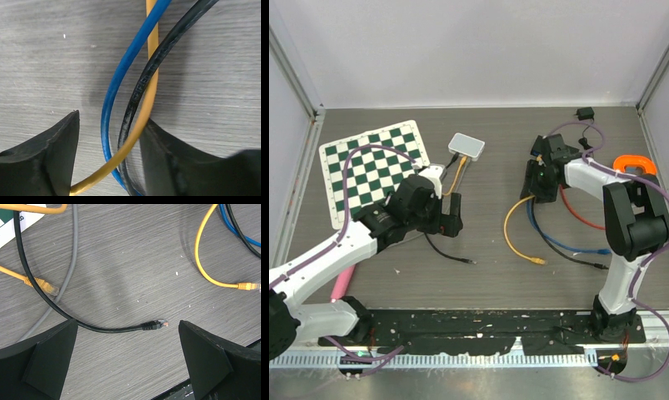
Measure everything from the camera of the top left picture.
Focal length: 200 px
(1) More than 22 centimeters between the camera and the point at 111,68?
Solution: no
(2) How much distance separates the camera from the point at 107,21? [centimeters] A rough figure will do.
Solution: 12 centimeters
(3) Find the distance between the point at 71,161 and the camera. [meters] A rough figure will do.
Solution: 0.12 meters
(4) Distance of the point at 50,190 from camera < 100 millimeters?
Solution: yes
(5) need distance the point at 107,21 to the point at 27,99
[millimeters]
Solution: 103 millimeters
